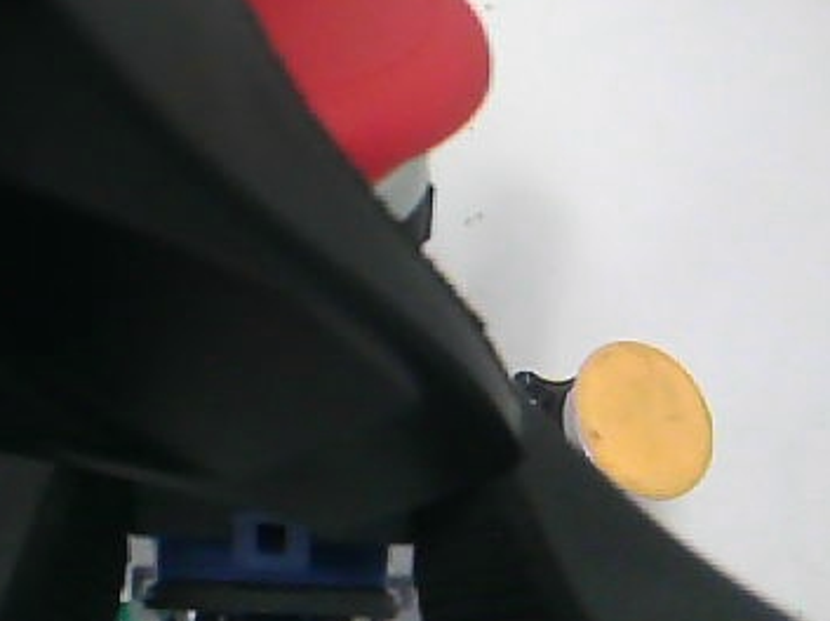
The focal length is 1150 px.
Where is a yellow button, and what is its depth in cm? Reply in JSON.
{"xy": [638, 412], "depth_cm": 29.8}
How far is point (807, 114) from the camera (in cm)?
47.3
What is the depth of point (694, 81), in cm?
45.6
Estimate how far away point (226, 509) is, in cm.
10.8
